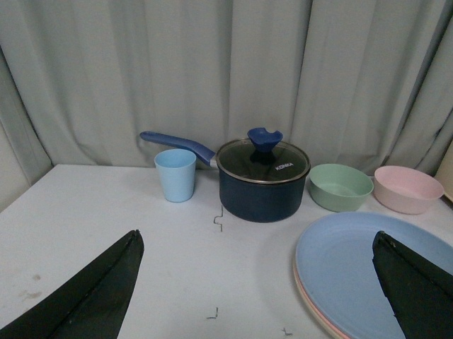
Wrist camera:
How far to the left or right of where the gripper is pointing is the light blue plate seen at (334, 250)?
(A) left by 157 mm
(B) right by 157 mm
(B) right by 157 mm
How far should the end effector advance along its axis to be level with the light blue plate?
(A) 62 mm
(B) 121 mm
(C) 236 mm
(C) 236 mm
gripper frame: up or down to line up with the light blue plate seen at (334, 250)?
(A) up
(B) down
(B) down
